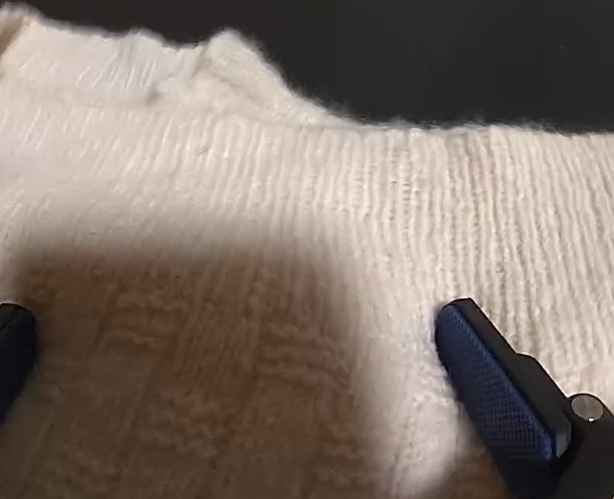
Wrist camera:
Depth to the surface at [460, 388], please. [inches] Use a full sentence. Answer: Measured from the camera, the surface at [460, 388] is 4 inches away.
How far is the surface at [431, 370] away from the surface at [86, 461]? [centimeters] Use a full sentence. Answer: The segment joining the surface at [431, 370] and the surface at [86, 461] has a length of 9 centimeters.
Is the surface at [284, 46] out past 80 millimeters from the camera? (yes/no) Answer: yes
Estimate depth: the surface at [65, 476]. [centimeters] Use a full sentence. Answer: Measured from the camera, the surface at [65, 476] is 11 centimeters away.
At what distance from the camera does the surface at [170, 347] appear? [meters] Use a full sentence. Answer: In camera coordinates, the surface at [170, 347] has a depth of 0.13 meters.
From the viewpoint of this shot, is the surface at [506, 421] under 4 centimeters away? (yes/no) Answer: no
